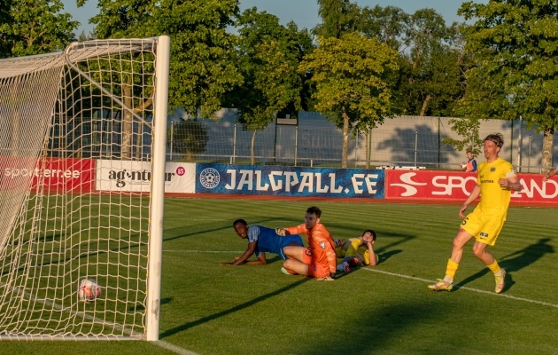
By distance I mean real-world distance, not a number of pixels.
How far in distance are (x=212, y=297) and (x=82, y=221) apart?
34.7 feet

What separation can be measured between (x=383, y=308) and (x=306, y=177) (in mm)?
24653

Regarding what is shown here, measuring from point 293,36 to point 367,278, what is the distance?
6272cm

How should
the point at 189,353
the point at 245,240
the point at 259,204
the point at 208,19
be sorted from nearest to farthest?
the point at 189,353 → the point at 245,240 → the point at 259,204 → the point at 208,19

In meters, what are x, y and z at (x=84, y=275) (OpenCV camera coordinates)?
(-2.64, 1.33, 11.73)

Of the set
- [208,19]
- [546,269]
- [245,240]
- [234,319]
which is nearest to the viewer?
[234,319]

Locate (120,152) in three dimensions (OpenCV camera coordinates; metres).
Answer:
(-2.82, -0.45, 15.34)

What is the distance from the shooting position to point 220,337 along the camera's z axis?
802cm

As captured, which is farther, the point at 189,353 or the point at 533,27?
the point at 533,27

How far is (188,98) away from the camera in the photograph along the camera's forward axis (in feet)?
148

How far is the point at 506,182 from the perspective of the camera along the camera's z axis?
35.4 feet

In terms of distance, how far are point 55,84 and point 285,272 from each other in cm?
443

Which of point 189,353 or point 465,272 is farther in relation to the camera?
point 465,272

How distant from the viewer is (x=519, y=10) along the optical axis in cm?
4728

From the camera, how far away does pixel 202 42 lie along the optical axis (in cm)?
4594

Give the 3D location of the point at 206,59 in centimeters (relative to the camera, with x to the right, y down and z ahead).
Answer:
(-382, -625, 4572)

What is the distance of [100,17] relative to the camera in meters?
44.7

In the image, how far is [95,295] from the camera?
384 inches

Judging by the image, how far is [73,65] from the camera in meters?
9.13

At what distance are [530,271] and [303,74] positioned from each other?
62015mm

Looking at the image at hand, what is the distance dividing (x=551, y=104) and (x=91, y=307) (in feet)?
139

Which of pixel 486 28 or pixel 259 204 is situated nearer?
pixel 259 204

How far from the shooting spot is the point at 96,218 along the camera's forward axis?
21.1 meters
